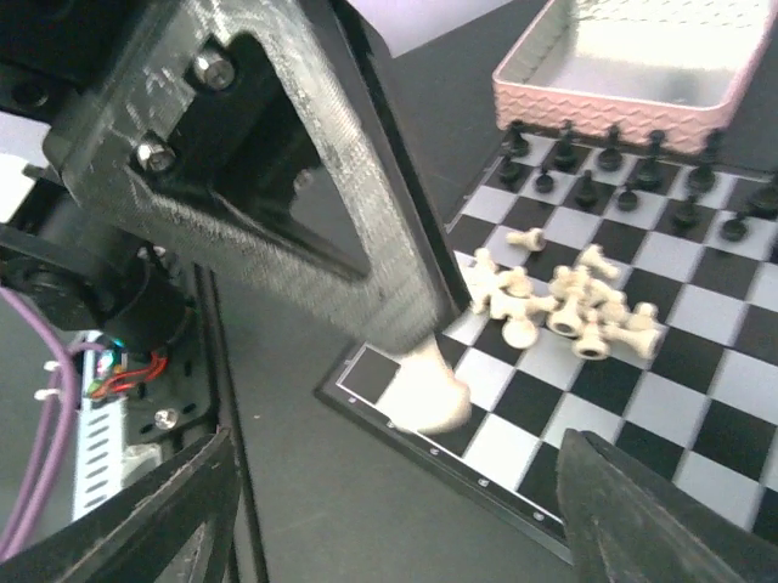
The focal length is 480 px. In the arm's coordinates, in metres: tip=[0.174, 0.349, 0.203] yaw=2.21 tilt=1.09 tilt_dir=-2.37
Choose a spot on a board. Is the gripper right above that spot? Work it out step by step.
Board: at (681, 414)
Where the gripper would land: (491, 564)
Offset right in the image ≈ 0.107 m
Offset up in the image ≈ 0.064 m
Image right, in the arm's axes = (cos(yaw), sin(yaw)) = (cos(2.21), sin(2.21)) = (-0.597, 0.803)
Image up, in the arm's axes = (-sin(yaw), cos(yaw)) = (-0.803, -0.597)
Move = offset right * image right + offset up * image up = 0.107 * (-0.597, 0.803) + 0.064 * (-0.803, -0.597) = (-0.115, 0.048) m
Goal = tip + move = (0.174, 0.349) + (-0.115, 0.048) = (0.059, 0.397) m
Distance to move = sqrt((-0.115)^2 + 0.048^2) = 0.125 m
Lined up (within 0.02 m)? 0.125 >= 0.02, so no
